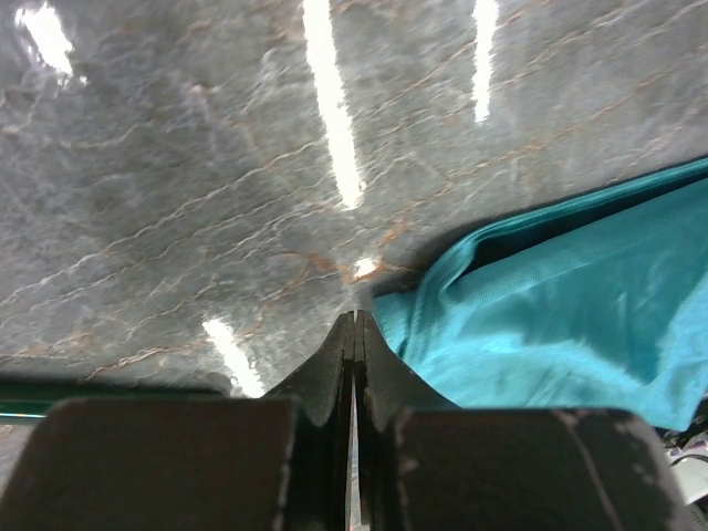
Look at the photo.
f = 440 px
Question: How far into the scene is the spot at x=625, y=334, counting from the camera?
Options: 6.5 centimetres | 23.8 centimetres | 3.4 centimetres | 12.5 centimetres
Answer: 23.8 centimetres

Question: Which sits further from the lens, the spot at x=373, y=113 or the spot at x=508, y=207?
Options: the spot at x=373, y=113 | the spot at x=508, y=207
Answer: the spot at x=508, y=207

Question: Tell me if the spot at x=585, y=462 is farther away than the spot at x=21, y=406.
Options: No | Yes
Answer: No

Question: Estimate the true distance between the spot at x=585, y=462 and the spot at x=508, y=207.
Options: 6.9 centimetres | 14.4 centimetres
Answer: 14.4 centimetres

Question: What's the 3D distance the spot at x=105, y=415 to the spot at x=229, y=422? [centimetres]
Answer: 1.0 centimetres

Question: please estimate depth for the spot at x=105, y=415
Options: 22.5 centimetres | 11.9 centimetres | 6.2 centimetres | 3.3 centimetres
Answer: 3.3 centimetres

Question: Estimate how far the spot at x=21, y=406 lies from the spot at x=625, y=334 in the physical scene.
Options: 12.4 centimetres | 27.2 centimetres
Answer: 27.2 centimetres

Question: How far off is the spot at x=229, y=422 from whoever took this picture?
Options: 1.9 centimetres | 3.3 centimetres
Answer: 3.3 centimetres

